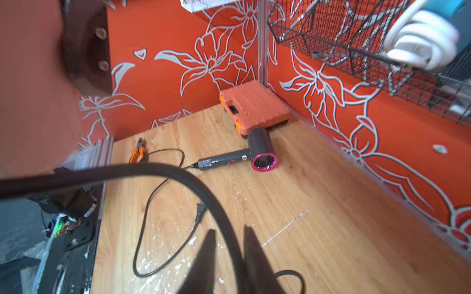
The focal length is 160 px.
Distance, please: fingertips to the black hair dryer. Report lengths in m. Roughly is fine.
0.37
